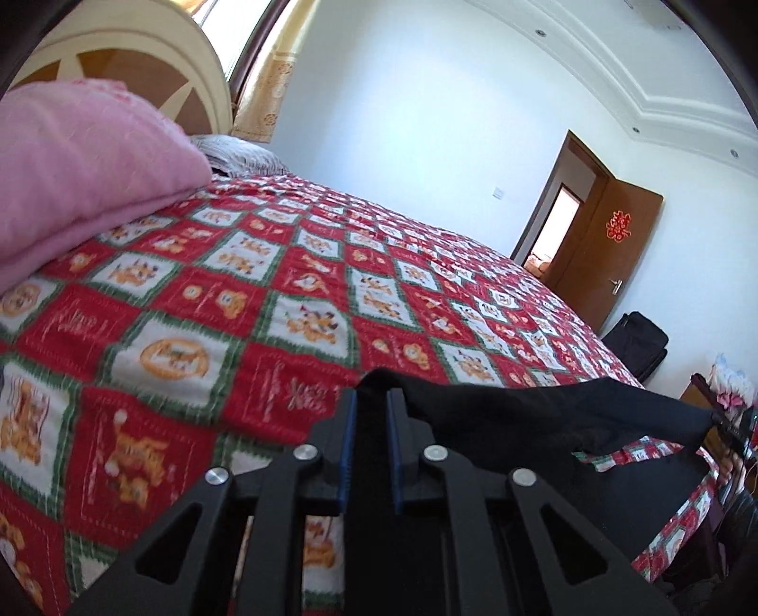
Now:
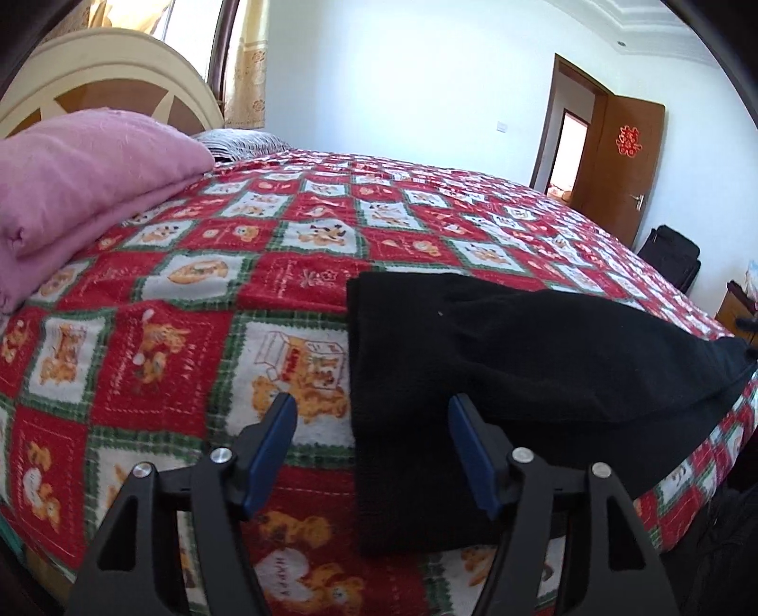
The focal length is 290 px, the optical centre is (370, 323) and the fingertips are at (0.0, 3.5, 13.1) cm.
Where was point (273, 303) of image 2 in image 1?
[260, 430]
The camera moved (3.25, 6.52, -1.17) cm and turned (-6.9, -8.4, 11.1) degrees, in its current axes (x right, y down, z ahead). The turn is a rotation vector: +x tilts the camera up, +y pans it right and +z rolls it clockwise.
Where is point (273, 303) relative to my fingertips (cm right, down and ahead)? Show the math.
Match in image 1: (260, 430)
Lens distortion: too large to triangulate
Depth by eye ≈ 17.8 cm
Right of the camera ≈ -6.2 cm
Down from the camera ≈ -1.2 cm
Offset = (right, down, depth) − fingertips = (-6.2, -1.2, 17.8) − (0.0, 3.5, 13.1) = (-6.2, -4.7, 4.7) cm
Between the fingers? no
